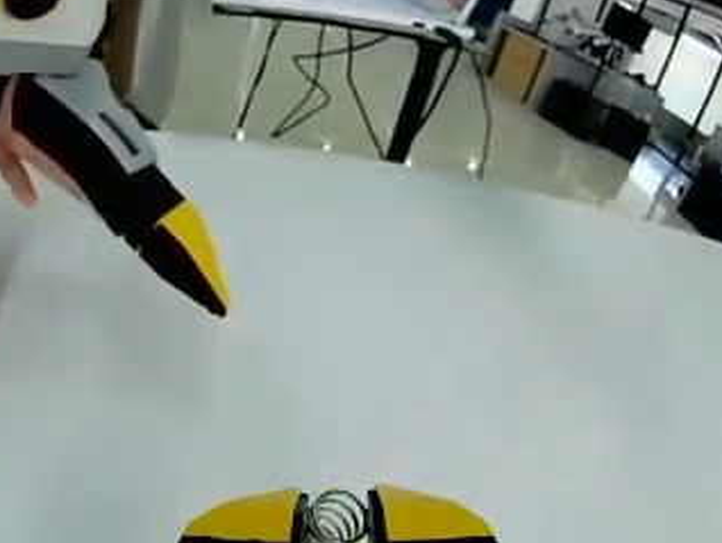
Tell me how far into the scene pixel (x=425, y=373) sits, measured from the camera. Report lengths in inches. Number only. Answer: 10.5
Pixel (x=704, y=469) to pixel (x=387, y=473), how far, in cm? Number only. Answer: 24.8
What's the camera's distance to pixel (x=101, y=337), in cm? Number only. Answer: 22.0
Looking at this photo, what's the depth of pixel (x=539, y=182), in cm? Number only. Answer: 308.8
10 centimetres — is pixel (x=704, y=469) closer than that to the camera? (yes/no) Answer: no
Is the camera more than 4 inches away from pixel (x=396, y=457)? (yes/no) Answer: yes
